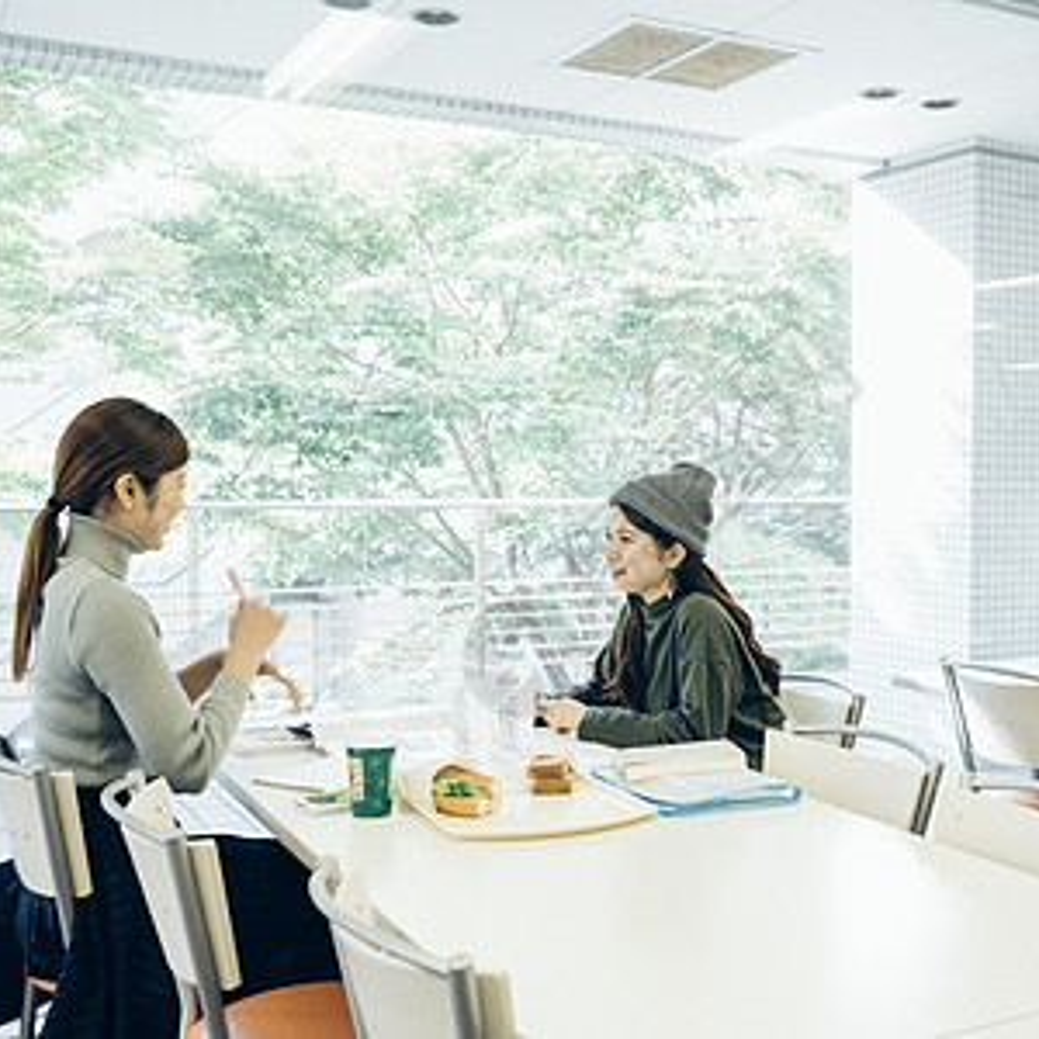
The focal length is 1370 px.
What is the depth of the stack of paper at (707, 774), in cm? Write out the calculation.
Endpoints: (588, 767), (801, 794)
Physical size ~ 31.2 cm
Apparent size = sqrt((801 - 588)**2 + (794 - 767)**2) = 215 px
Distance = focal length * physical size / apparent size = 1370 * 31.2 / 215 = 198.8 cm
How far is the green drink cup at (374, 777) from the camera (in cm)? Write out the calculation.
Endpoints: (370, 745), (370, 819)
Physical size ~ 9.9 cm
Apparent size = 819 - 745 = 74 px
Distance = focal length * physical size / apparent size = 1370 * 9.9 / 74 = 183.3 cm
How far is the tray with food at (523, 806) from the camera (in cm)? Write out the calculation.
Endpoints: (397, 796), (657, 814)
Physical size ~ 35.5 cm
Apparent size = sqrt((657 - 397)**2 + (814 - 796)**2) = 261 px
Distance = focal length * physical size / apparent size = 1370 * 35.5 / 261 = 186.3 cm
